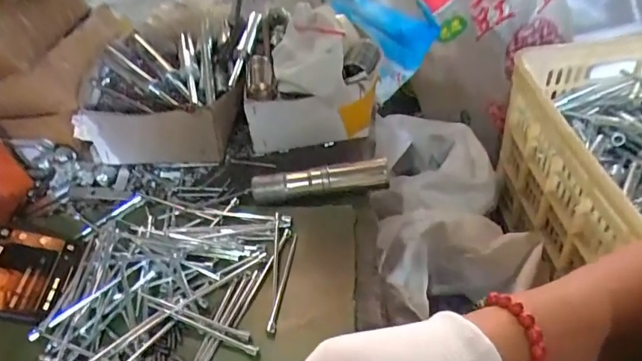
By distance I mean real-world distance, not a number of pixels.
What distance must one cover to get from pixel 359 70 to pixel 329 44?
0.056m

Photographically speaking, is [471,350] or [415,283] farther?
[415,283]

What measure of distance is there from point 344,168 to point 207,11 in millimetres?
248

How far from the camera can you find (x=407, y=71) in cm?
87.1

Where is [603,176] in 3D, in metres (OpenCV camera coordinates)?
(0.326, -0.005, 0.532)

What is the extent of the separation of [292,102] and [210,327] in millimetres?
208

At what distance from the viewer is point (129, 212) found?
1.333 ft

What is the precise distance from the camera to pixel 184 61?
18.59 inches

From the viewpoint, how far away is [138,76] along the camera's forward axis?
1.501 ft

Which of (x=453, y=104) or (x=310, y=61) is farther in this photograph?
(x=453, y=104)

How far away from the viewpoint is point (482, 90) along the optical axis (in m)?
1.219

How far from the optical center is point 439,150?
1.003 meters

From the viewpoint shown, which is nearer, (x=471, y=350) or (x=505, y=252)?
(x=471, y=350)

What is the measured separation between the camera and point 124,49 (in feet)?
1.617

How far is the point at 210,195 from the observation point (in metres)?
0.435

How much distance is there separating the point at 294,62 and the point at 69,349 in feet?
0.940

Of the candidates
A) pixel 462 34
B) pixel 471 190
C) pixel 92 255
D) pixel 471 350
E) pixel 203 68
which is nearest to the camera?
pixel 471 350

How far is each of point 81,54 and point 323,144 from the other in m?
0.262

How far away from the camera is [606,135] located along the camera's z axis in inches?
28.17

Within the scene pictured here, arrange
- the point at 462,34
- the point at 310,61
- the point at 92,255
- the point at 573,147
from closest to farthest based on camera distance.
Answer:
the point at 92,255
the point at 310,61
the point at 573,147
the point at 462,34

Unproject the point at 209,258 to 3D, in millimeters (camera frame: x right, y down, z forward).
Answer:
(-88, 62, 366)

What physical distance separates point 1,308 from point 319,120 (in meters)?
0.292

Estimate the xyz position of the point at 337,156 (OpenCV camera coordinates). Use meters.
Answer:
(0.017, -0.025, 0.482)
